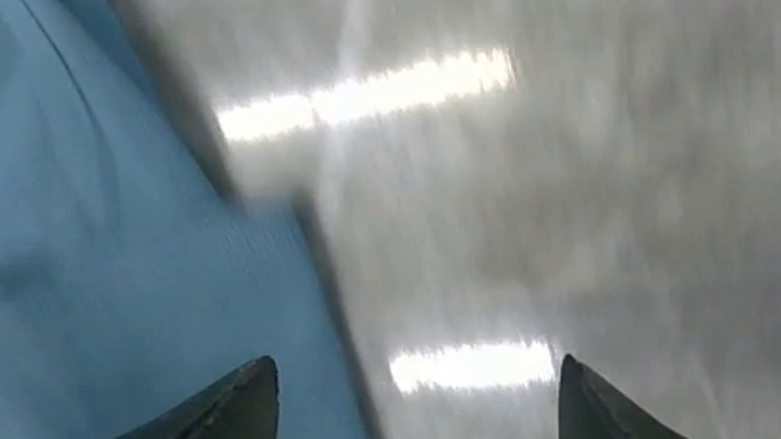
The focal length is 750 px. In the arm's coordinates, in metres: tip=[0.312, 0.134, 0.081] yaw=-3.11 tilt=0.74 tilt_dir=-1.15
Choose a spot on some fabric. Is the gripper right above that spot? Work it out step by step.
Fabric: pixel (38, 276)
Going straight down, the gripper lands at: (502, 308)
Error right in the image ≈ -0.165 m
Error up in the image ≈ 0.000 m
Image right, in the arm's axes = (cos(yaw), sin(yaw)) = (cos(-3.11), sin(-3.11)) = (-1.000, -0.032)
Image up, in the arm's axes = (-sin(yaw), cos(yaw)) = (0.032, -1.000)
Move = error right × image right + error up × image up = -0.165 × (-1.000, -0.032) + 0.000 × (0.032, -1.000) = (0.165, 0.005) m
Target = tip + move = (0.312, 0.134) + (0.165, 0.005) = (0.477, 0.139) m
Distance to move = √(0.165² + 0.005²) = 0.165 m
Lined up (within 0.02 m)? 0.165 ≥ 0.02, so no
